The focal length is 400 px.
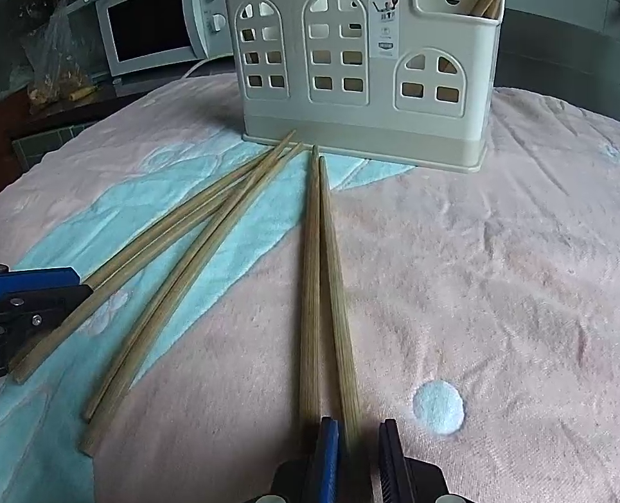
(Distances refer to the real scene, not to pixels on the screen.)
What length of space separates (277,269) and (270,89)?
16.5cm

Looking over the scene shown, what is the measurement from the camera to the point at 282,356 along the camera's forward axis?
14.9 cm

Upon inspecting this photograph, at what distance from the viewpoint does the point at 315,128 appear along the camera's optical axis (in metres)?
0.284

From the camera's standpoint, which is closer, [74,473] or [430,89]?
[74,473]

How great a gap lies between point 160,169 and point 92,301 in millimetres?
148

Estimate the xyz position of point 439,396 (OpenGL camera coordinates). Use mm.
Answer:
(45, -50, -127)

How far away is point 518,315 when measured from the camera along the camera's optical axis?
0.488 feet

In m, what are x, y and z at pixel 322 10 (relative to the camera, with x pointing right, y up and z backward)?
(0.003, 0.160, -0.225)

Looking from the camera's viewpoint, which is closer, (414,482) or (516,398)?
(414,482)

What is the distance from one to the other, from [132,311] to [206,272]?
0.139ft

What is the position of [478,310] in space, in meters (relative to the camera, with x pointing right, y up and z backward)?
(0.071, -0.023, -0.154)

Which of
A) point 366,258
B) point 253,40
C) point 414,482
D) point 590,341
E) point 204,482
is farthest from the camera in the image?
point 253,40

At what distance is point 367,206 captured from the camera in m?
0.224

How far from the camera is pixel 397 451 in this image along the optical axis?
9.2 centimetres

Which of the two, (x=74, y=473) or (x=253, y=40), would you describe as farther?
(x=253, y=40)

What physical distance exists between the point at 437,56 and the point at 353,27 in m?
0.056

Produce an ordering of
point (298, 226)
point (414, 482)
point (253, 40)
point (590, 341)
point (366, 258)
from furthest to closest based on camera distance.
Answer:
1. point (253, 40)
2. point (298, 226)
3. point (366, 258)
4. point (590, 341)
5. point (414, 482)

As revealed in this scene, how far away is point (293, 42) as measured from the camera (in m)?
0.249

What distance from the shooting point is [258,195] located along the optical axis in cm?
24.6

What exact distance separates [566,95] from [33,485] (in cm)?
113.3

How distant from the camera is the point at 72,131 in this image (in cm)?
83.5

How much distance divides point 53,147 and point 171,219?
95.4cm

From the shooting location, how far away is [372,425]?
0.399 feet
